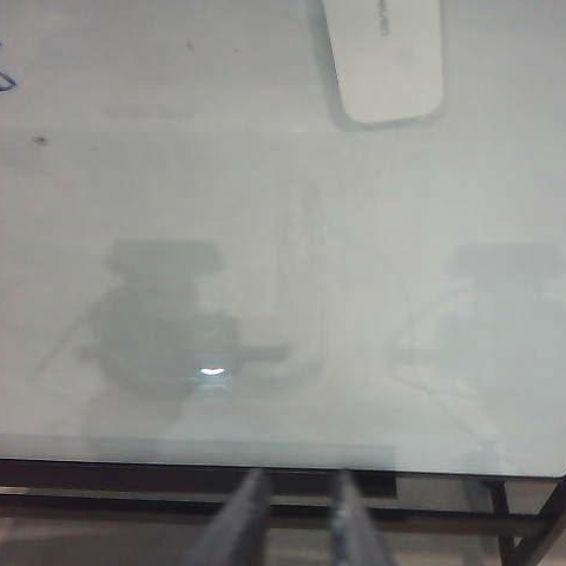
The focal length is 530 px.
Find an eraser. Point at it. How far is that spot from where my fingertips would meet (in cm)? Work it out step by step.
Where the fingertips would meet: pixel (302, 490), depth ≈ 9.6 cm
Eraser: pixel (387, 60), depth ≈ 33.2 cm
Ahead = object depth − fingertip depth = 33.2 − 9.6 = 23.6 cm
Right of the fingertips ≈ 3.1 cm
Down from the fingertips ≈ -17.3 cm
Total distance = √(ahead² + right² + down²) = √(23.6² + 3.1² + (-17.3)²) = 29.4 cm
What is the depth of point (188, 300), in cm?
47.7
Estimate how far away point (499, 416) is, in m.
0.607
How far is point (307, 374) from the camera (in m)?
0.551
